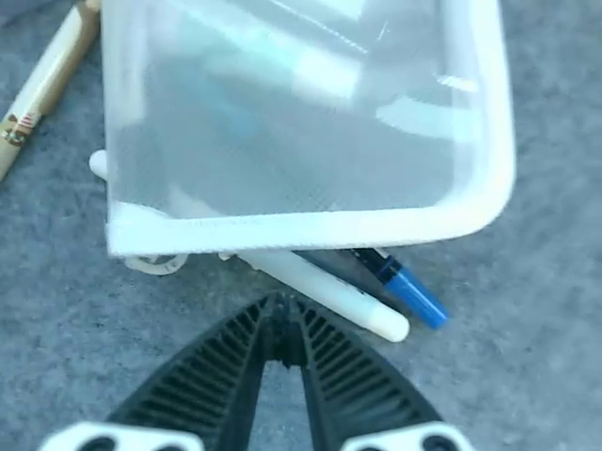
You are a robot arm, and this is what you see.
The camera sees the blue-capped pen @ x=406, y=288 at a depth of sixteen centimetres.
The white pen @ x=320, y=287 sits sixteen centimetres from the camera.
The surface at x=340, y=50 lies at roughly sixteen centimetres from the camera.
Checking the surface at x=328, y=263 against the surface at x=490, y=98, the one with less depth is the surface at x=490, y=98.
